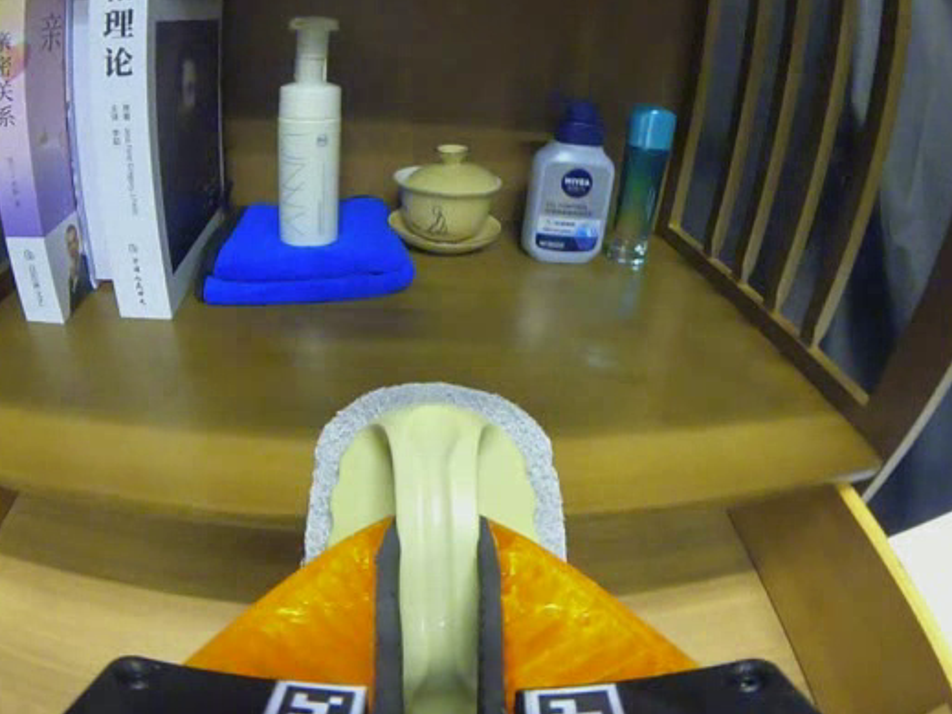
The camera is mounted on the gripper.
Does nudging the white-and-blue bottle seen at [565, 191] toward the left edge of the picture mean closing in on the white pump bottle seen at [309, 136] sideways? yes
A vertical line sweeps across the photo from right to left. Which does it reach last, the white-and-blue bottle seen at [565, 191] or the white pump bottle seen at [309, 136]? the white pump bottle
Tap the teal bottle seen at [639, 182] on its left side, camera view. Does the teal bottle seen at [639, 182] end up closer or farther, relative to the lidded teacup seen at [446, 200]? farther
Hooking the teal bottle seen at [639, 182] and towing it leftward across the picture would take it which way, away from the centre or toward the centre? toward the centre
